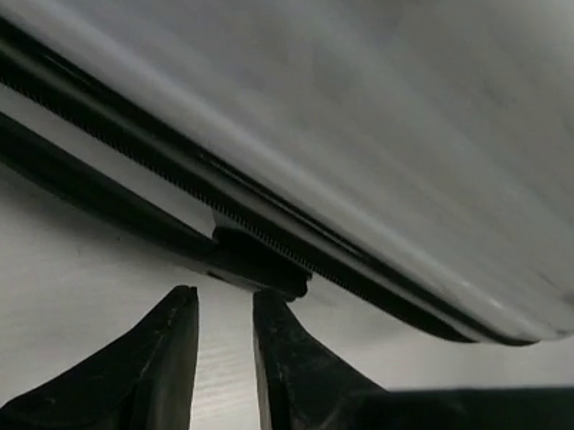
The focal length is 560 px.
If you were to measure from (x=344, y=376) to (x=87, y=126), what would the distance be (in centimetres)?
9.7

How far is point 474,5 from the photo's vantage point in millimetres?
109

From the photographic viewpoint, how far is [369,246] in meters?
0.172

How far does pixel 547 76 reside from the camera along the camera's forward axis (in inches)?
4.62

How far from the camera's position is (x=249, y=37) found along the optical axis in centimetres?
11.8

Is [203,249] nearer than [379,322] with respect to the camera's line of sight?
Yes

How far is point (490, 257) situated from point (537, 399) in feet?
0.478

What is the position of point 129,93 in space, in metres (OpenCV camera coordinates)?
(-0.039, -0.030, 0.135)

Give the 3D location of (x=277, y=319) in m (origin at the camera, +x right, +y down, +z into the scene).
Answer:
(-0.002, 0.022, 0.119)

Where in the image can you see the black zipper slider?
(257, 255)

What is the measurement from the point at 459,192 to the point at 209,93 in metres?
0.069

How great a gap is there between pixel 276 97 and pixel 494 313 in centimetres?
11.5

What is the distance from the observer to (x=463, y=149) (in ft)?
0.445

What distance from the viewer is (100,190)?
187mm

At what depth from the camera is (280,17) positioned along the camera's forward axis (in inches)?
4.43

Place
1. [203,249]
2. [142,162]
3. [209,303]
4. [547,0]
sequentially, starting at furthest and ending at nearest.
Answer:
[209,303] > [203,249] > [142,162] > [547,0]

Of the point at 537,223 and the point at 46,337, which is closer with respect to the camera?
the point at 537,223

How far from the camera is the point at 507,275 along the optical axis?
17.8 cm
